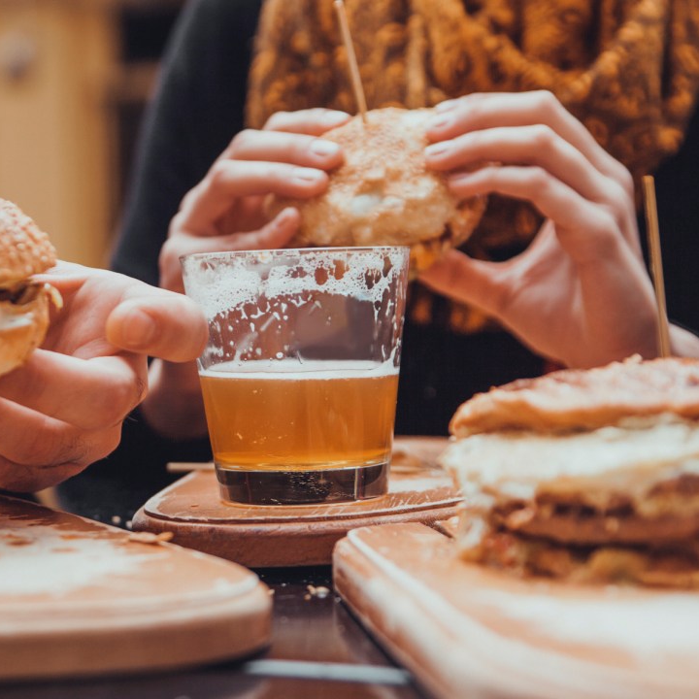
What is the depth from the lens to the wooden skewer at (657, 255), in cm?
62.9
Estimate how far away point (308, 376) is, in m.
0.644
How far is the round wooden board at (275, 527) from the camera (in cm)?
60.4
